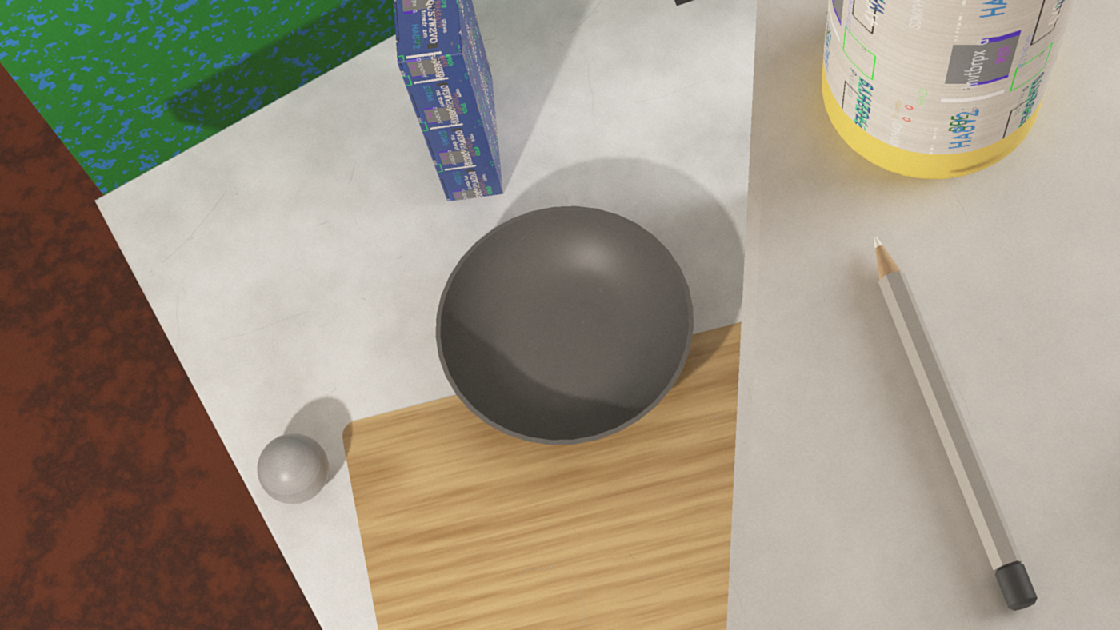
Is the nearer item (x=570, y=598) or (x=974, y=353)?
(x=974, y=353)

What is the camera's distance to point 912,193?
0.473 meters

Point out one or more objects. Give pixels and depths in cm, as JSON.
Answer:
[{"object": "ball", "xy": [293, 468], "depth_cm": 97.5}, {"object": "bowl", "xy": [564, 325], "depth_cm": 103.4}]

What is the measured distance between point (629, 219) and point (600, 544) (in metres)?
0.219

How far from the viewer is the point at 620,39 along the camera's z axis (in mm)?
1120

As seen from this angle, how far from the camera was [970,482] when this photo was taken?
0.430 metres

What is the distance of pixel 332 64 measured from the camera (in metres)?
1.342

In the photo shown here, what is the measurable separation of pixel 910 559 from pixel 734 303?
23.89 inches

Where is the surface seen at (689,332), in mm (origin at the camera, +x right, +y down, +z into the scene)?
(78, 10, 984)

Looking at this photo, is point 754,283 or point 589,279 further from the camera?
point 589,279

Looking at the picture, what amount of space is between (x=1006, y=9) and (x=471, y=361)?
2.136ft

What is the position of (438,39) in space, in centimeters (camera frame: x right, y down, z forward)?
(-6.9, -15.7, 92.8)

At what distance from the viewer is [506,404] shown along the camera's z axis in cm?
100.7

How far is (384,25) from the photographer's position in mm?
1336

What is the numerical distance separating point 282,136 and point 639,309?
283mm

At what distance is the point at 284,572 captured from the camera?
1702 mm

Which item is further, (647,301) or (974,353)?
(647,301)

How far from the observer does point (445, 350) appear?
1000 millimetres
